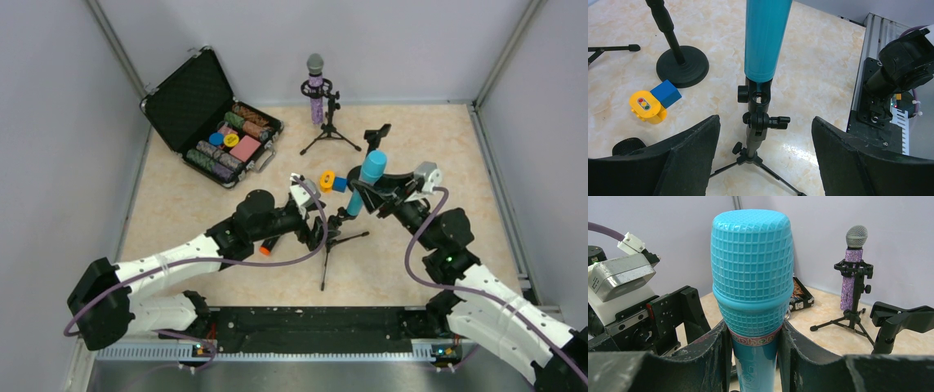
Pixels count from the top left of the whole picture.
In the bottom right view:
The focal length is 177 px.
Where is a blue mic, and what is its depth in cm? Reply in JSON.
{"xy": [751, 265], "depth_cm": 7.1}
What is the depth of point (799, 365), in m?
0.065
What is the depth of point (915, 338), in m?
0.459
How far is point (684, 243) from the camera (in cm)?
75.7
